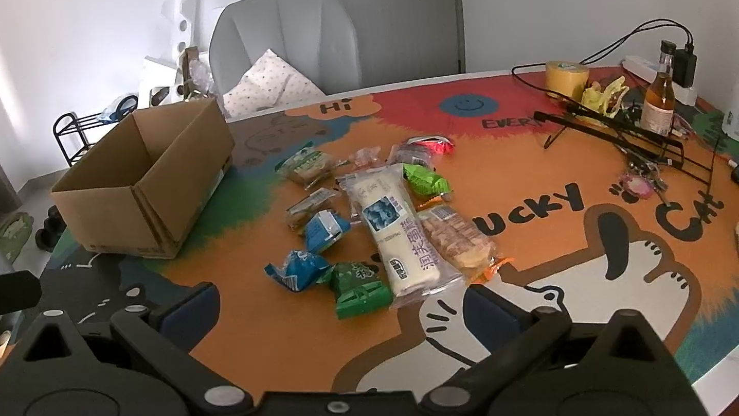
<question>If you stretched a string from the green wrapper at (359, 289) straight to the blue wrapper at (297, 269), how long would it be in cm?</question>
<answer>The distance is about 5.9 cm.</answer>
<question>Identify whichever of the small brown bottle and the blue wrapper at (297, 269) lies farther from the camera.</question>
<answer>The small brown bottle is the more distant one.</answer>
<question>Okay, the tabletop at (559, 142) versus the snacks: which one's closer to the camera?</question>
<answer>Going with the snacks.</answer>
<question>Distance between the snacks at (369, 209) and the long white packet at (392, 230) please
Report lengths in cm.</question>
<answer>Estimated: 3.2 cm.</answer>
